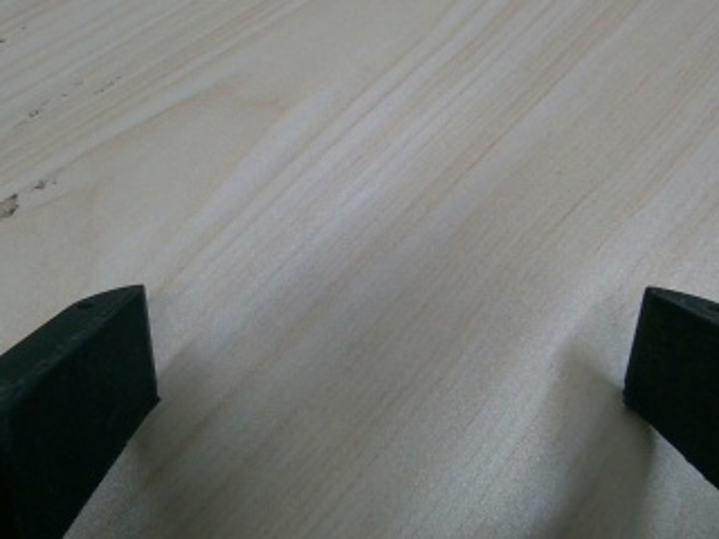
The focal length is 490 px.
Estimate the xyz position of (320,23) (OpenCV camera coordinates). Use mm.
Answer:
(-12, -75, 148)

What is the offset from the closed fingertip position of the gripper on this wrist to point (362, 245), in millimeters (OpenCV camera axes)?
(-6, -13, 0)

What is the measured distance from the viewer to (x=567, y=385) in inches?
3.96

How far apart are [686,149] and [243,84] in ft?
0.394

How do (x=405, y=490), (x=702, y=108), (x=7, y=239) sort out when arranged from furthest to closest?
(x=702, y=108) → (x=7, y=239) → (x=405, y=490)

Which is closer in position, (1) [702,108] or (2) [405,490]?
(2) [405,490]

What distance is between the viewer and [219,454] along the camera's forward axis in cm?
9.3

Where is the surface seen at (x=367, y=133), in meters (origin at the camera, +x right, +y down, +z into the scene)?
(0.002, -0.036, 0.129)

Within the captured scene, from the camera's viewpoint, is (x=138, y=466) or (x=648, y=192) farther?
(x=648, y=192)

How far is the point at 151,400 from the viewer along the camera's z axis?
93 millimetres

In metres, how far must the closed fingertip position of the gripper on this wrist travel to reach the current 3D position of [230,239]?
0.040

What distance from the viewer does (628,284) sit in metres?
0.111

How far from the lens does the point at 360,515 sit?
0.089 meters

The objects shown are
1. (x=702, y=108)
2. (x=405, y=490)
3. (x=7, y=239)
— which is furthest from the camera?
(x=702, y=108)

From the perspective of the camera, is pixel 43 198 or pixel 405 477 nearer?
pixel 405 477

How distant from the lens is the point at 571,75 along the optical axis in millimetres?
141

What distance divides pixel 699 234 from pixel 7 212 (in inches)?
6.55

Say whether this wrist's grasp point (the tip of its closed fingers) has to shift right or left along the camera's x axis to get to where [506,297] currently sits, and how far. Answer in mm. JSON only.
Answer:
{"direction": "right", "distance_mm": 26}

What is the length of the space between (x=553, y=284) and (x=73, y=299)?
10.7 centimetres

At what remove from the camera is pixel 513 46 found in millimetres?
145

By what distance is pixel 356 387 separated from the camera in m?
0.099

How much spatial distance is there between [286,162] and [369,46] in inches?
1.92

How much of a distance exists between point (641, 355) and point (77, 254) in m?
0.118

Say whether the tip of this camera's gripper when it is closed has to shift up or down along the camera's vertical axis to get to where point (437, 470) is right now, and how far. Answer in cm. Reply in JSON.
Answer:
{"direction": "down", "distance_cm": 3.1}

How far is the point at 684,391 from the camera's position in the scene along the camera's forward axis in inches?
3.02

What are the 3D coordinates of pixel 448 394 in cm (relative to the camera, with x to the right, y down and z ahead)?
(1.8, 2.5, 9.9)

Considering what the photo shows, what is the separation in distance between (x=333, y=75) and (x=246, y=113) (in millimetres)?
28
